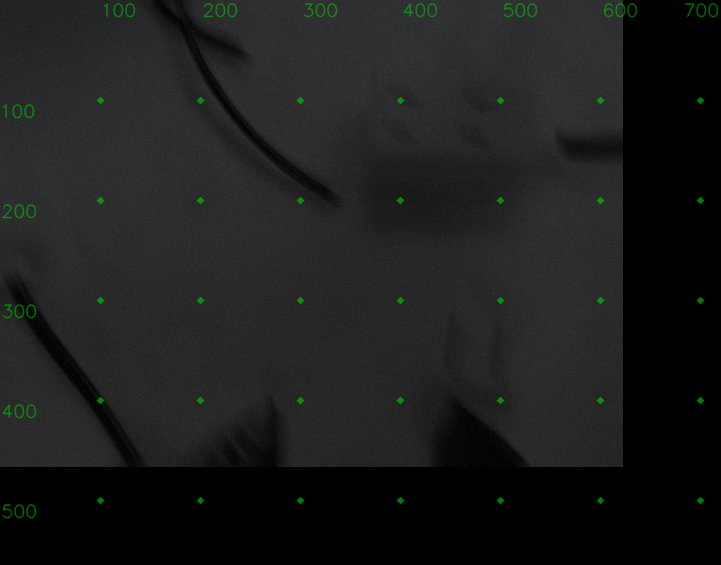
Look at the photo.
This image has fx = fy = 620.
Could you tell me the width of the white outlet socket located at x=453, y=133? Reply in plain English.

To fit around the white outlet socket located at x=453, y=133, the fingers should spread 1.2 inches.

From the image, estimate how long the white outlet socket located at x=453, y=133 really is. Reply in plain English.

Based on the photo, the length of the white outlet socket located at x=453, y=133 is estimated at 1.8 inches.

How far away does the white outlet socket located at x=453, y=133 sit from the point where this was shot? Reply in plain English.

From where the picture was taken, the white outlet socket located at x=453, y=133 is about 7.0 inches away.

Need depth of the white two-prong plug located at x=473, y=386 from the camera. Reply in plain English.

The estimated depth of the white two-prong plug located at x=473, y=386 from the camera is 6.9 inches.

